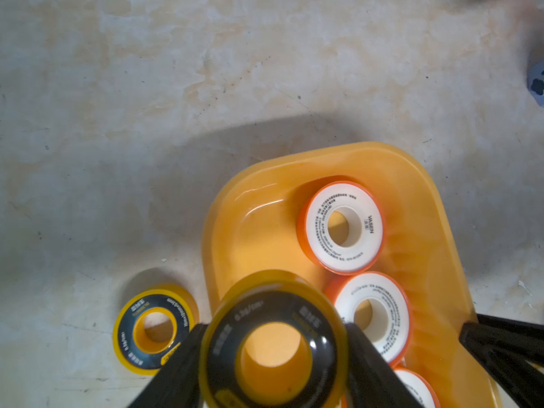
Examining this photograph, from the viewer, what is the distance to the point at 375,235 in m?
0.185

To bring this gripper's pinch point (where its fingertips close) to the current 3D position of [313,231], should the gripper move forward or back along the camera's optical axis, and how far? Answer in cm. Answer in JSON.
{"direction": "forward", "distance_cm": 8.2}

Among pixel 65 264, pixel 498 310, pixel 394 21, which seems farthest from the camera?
pixel 394 21

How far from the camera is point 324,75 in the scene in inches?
9.13

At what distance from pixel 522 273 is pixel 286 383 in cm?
30.3

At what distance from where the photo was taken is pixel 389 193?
0.601 feet

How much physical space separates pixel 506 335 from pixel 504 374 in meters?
0.021

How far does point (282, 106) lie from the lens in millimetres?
221

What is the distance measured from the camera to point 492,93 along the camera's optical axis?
0.849 feet

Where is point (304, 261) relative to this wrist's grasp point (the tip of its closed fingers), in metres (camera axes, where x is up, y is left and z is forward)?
(0.003, -0.025, 0.103)

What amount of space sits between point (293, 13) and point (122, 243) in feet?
0.865

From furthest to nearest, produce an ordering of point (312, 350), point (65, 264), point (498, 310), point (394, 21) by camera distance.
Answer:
point (394, 21)
point (498, 310)
point (65, 264)
point (312, 350)

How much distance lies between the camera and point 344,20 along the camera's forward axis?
245 mm

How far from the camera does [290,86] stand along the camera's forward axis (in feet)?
0.739

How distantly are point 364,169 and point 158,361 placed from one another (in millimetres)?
200

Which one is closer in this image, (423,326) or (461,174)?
(423,326)

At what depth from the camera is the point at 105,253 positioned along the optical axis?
0.184 metres

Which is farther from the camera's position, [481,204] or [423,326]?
[481,204]

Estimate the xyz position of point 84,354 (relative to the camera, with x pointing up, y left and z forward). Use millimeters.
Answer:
(-104, 138, 173)

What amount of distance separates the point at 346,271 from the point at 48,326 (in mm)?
224

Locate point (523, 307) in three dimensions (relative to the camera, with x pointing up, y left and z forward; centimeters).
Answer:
(-10.0, -26.1, 22.5)

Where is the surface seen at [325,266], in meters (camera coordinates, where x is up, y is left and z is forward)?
(-0.045, -0.042, 0.173)

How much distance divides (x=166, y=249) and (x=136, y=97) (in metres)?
0.127

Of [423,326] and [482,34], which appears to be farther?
[482,34]

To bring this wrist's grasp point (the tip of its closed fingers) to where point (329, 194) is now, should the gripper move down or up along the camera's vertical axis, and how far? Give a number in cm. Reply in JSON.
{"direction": "up", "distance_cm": 5.8}

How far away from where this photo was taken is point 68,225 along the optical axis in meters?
0.184

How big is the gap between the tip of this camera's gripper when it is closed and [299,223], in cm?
10.5
